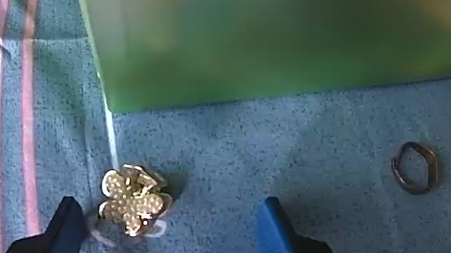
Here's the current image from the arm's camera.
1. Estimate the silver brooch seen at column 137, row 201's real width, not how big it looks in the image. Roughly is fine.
Something like 2 cm.
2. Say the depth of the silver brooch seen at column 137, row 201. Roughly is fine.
13 cm from the camera.
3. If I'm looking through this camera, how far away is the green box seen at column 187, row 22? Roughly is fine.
Roughly 10 cm.
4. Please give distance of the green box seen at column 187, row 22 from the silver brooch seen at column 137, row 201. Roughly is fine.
Roughly 6 cm.
